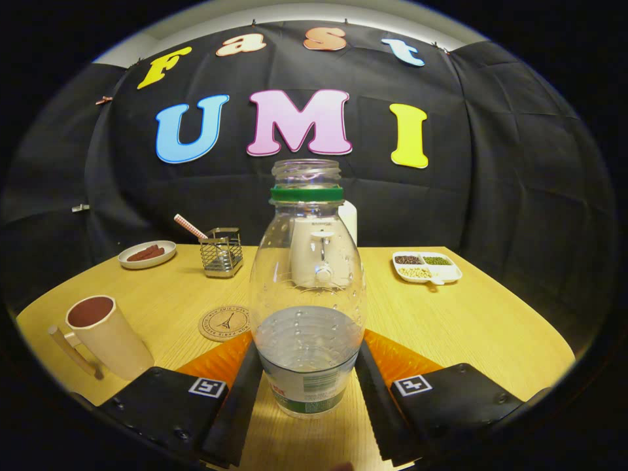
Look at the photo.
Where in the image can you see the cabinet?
I don't see a cabinet.
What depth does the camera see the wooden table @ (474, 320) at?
I'd say 23.8 cm.
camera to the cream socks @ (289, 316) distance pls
No cream socks in view, so I can't say.
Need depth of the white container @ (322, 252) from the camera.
I'd estimate 8.6 cm.
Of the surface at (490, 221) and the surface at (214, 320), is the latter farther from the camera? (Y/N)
N
